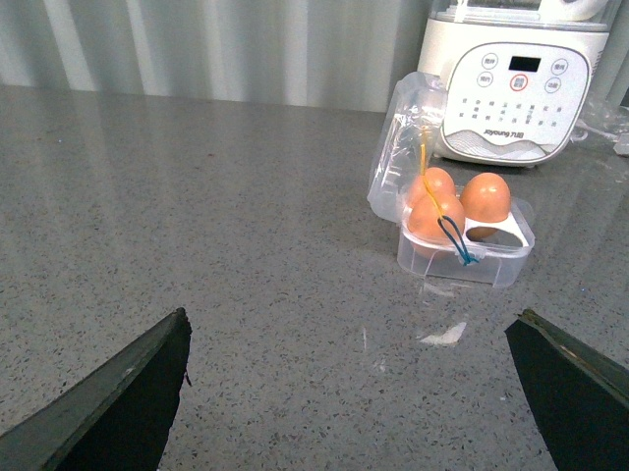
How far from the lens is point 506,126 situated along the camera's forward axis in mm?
467

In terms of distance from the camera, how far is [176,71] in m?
0.747

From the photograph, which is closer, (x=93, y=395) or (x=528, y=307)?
(x=93, y=395)

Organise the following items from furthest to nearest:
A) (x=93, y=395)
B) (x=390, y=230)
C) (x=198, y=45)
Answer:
(x=198, y=45) → (x=390, y=230) → (x=93, y=395)

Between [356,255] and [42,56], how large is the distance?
2.633 ft

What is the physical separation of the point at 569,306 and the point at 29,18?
0.960 metres

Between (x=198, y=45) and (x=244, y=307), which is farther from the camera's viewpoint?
(x=198, y=45)

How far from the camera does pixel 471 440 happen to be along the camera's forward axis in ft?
0.647

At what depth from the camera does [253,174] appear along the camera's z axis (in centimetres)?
47.1

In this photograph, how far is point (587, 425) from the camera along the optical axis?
0.077 metres

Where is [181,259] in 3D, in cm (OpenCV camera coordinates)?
(-10.7, 1.5, 31.6)

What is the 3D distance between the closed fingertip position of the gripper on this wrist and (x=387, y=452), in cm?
12.3

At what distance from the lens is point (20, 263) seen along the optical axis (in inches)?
11.97

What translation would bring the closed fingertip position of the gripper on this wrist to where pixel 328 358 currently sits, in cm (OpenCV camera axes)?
(0.0, 5.0, 13.6)

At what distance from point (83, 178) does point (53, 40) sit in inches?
19.40

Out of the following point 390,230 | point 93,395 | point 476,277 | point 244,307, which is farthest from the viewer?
point 390,230

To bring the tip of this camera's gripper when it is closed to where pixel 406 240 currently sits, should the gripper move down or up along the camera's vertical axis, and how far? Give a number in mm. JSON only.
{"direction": "up", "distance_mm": 22}

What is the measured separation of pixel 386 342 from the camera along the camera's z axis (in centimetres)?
25.1

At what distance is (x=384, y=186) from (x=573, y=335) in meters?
0.170

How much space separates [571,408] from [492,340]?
0.623 ft

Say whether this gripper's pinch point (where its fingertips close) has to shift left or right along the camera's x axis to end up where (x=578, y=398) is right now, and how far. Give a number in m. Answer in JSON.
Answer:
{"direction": "right", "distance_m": 0.045}

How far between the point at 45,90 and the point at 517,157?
86.0 centimetres

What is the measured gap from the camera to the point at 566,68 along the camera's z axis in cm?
42.9

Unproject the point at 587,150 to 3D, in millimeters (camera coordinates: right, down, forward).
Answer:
(434, -144, 616)

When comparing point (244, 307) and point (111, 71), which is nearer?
point (244, 307)

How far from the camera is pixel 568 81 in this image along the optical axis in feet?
1.429

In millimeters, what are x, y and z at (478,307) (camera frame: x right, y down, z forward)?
(119, 48, 284)
